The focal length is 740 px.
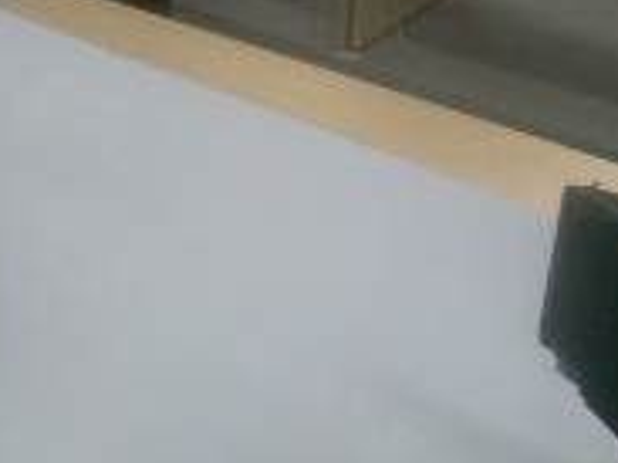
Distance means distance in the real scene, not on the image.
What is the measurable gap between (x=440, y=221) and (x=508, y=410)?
0.362ft

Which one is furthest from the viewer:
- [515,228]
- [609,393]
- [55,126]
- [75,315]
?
[55,126]

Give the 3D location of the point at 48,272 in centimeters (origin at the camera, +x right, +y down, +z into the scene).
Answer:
(-12.1, 1.9, 33.1)

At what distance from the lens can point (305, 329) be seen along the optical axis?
0.32 meters

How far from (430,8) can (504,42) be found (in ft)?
0.63

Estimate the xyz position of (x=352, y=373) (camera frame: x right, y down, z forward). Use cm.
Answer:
(1.6, 5.5, 30.1)

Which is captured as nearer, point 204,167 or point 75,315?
point 75,315

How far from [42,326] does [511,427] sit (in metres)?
0.19

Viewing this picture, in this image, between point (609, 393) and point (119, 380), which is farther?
point (119, 380)

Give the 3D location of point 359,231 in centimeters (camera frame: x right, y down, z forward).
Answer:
(2.3, -0.1, 36.7)

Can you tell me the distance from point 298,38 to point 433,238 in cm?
166.0

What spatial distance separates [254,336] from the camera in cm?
31.1

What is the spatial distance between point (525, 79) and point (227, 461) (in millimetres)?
1702

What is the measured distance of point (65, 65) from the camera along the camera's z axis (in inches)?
18.78

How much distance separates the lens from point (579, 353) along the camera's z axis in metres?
0.10

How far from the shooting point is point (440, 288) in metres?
0.34

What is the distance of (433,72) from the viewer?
6.031 ft

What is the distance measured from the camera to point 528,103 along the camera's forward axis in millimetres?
1758

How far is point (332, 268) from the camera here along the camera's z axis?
345 mm

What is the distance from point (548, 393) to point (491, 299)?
5.0 cm

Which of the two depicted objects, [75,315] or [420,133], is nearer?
[75,315]

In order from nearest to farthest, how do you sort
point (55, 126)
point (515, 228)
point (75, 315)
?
point (75, 315) < point (515, 228) < point (55, 126)

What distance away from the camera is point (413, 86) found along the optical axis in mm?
1772
